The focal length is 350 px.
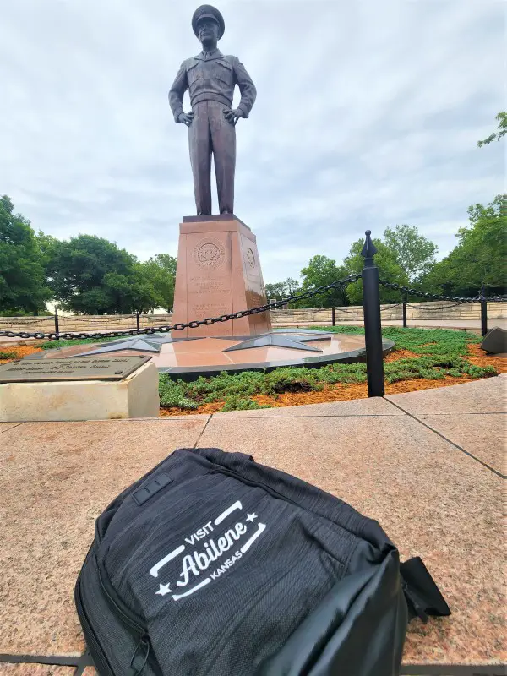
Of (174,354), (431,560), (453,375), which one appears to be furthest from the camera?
(174,354)

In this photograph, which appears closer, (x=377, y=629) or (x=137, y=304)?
(x=377, y=629)

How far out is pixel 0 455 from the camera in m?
2.04

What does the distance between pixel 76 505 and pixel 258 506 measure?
1.00 metres

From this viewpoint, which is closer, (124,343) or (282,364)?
(282,364)

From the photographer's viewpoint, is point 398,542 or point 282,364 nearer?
point 398,542

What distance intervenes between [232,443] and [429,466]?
1.02 m

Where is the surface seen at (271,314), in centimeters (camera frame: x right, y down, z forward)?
(134, -171, 2598)

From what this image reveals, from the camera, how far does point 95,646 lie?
753mm

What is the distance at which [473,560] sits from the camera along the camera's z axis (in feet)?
3.48

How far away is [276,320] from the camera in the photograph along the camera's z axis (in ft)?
79.3

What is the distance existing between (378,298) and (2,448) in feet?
9.81

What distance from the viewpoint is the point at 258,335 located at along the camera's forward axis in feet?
25.9

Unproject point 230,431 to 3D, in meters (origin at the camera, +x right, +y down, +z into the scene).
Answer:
(-0.15, 0.60, 2.27)

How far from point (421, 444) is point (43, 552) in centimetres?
181

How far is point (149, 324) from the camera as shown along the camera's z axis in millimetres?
22719

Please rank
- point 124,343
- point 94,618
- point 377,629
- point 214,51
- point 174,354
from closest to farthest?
1. point 377,629
2. point 94,618
3. point 174,354
4. point 124,343
5. point 214,51

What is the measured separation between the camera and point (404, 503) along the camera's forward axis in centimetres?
137

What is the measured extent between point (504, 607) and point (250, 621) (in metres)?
0.73

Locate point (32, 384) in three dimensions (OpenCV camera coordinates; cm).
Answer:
(-171, 36, 273)

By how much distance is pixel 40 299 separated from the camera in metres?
30.7

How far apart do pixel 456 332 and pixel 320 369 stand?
23.1ft

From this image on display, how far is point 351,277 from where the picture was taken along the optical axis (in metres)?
3.66
